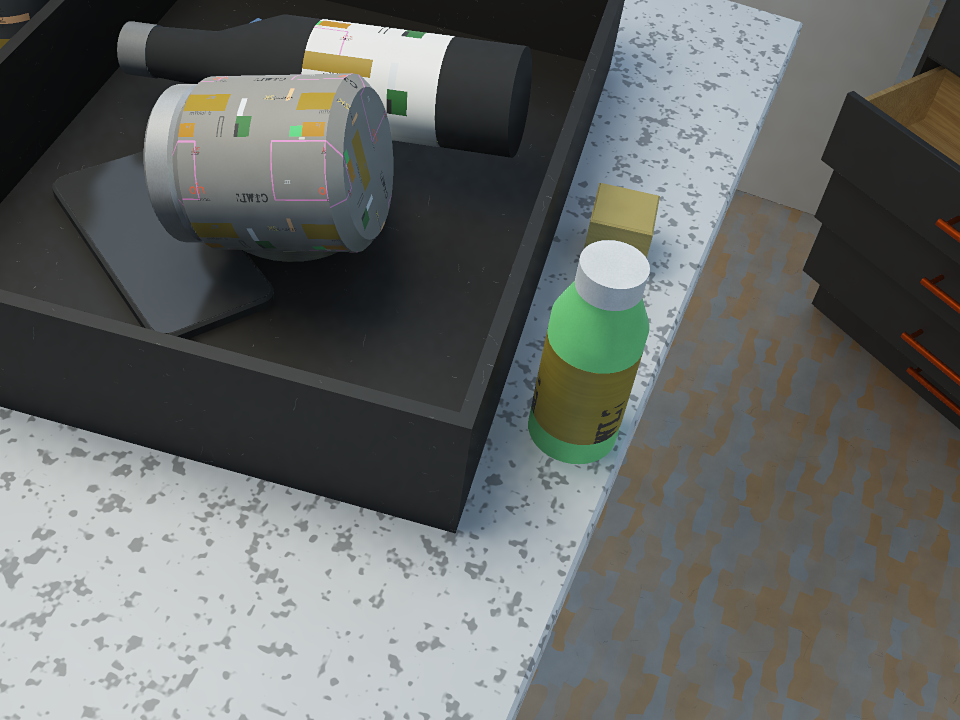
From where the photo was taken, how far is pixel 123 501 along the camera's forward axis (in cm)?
51.5

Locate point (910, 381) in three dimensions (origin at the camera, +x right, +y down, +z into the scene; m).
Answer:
(0.710, 0.035, 1.910)

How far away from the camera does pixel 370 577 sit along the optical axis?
1.647 ft

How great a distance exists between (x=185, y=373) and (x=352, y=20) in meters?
0.39

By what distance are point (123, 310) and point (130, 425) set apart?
8.5 centimetres

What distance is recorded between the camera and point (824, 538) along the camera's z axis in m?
1.70

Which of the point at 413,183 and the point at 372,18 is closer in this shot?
the point at 413,183

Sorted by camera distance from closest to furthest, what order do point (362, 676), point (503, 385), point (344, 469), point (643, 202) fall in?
point (362, 676) → point (344, 469) → point (503, 385) → point (643, 202)

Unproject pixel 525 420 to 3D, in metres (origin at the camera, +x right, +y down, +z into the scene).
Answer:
(0.022, 0.030, 0.571)

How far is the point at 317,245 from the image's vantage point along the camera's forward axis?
539mm

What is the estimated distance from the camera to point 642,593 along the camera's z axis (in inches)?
63.28

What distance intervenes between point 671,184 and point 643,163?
0.02 m

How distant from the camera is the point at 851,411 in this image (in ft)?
6.17

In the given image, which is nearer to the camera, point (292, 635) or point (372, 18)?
point (292, 635)

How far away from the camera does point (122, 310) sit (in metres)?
0.59

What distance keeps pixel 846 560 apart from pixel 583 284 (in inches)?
52.33

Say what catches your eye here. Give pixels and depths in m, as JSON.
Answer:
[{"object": "phone", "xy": [155, 260], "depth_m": 0.603}, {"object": "bottle", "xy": [396, 63], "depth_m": 0.613}]

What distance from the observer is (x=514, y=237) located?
0.66 metres
